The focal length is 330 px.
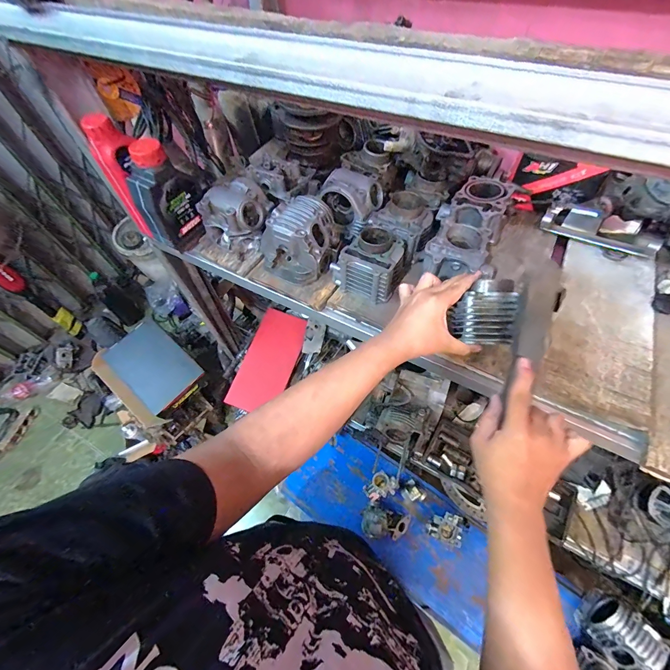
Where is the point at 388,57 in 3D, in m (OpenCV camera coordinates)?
(0.040, -0.206, 0.244)

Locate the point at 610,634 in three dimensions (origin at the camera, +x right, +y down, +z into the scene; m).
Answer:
(0.599, 0.651, 0.716)

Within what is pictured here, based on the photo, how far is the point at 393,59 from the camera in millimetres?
243

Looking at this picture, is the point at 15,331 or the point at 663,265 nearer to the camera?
the point at 663,265

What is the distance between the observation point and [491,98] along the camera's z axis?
227 mm

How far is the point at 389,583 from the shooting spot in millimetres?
393

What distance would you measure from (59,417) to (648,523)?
2256 millimetres

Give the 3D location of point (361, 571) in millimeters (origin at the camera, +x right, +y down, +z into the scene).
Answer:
(30, 270, 374)

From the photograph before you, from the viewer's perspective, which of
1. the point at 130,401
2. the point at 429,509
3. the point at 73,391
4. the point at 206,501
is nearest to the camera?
the point at 206,501

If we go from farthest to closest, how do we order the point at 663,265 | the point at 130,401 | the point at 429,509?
the point at 130,401, the point at 429,509, the point at 663,265

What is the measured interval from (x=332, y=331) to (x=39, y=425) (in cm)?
157.2

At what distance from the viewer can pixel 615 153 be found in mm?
206

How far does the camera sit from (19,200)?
1.431 meters

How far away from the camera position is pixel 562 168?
0.656m

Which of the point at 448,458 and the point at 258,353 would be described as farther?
the point at 258,353

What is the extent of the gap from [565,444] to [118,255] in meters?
2.045

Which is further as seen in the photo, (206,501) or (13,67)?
(13,67)

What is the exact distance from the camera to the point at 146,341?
4.453 ft

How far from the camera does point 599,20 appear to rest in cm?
59.5

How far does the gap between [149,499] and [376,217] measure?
559 mm

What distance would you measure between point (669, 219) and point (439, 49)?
1.883ft

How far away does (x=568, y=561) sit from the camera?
1.130 metres

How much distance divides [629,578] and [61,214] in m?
2.557
